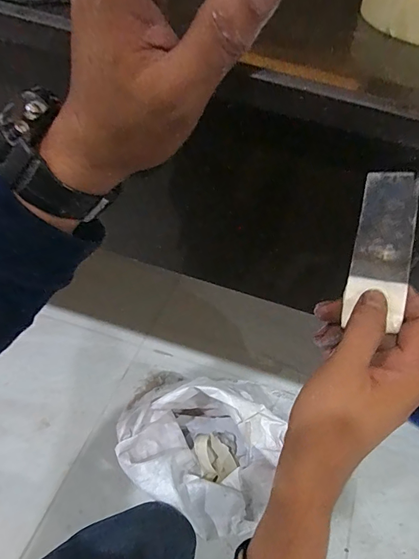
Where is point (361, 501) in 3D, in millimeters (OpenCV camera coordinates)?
(334, 490, 769)

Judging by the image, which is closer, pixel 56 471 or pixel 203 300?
pixel 56 471

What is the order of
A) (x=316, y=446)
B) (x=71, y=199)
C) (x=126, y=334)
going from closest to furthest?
(x=316, y=446) < (x=71, y=199) < (x=126, y=334)

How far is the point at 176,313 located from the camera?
1093mm

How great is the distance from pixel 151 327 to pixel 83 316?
183 mm

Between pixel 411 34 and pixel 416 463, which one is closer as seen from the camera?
pixel 411 34

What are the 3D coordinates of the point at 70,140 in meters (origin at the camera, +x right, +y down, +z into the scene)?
(-0.070, -0.069, 0.225)

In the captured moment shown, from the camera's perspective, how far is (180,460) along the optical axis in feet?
2.21

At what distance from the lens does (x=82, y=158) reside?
0.22 meters

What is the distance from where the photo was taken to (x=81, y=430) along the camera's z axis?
87.9 centimetres

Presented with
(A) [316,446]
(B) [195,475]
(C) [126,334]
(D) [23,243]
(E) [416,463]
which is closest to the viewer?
(A) [316,446]

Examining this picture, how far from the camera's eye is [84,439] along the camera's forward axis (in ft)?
2.85

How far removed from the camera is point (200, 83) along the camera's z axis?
179 mm

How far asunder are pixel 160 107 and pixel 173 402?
526 millimetres

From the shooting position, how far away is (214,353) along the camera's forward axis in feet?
3.36

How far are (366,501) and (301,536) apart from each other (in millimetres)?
716

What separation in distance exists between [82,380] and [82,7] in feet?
2.94

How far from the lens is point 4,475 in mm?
815

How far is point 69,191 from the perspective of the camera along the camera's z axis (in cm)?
23.9

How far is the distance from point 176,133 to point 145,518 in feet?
1.84

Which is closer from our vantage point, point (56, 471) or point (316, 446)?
point (316, 446)

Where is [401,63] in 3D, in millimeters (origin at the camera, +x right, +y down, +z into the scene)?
(133, -145, 275)

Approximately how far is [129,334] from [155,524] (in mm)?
575
